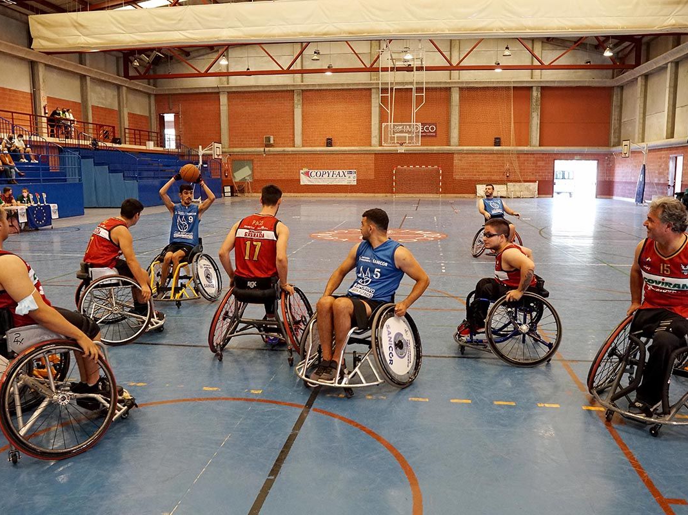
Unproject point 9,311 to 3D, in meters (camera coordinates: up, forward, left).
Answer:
(-0.33, 3.46, 2.02)

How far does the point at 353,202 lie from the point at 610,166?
16239 mm

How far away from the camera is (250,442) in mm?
3604

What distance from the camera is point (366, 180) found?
35.8 meters

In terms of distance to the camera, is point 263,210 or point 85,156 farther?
point 85,156

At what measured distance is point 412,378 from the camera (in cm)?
459

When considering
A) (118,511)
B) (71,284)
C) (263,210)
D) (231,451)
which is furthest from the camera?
(71,284)

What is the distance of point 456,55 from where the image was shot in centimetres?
3252

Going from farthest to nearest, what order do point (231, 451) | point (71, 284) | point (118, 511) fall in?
point (71, 284)
point (231, 451)
point (118, 511)

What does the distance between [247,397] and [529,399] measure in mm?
2154

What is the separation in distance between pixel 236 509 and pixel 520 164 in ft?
111

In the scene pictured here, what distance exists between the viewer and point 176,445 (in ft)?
11.7

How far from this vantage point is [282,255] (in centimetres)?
493

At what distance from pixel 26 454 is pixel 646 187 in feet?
105

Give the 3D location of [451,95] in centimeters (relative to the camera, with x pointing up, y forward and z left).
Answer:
(972, 3390, -642)

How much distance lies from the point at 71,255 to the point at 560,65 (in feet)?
93.3

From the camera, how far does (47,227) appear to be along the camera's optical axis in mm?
16835

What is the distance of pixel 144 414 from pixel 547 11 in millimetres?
14004

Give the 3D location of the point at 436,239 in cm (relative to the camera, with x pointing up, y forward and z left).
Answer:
(46, 1426, -234)

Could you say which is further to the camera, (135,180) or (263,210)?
(135,180)

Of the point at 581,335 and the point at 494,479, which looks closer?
the point at 494,479

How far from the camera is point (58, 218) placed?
20044mm

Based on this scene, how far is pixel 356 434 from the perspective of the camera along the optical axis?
372 cm
